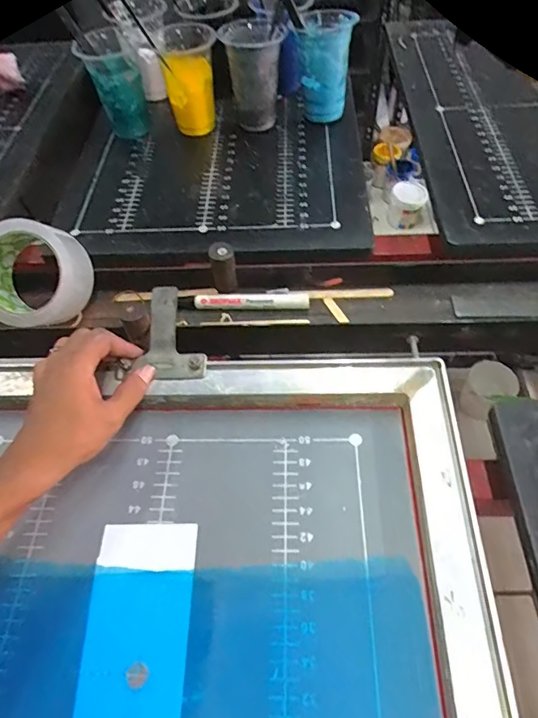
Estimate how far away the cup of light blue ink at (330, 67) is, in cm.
64.3
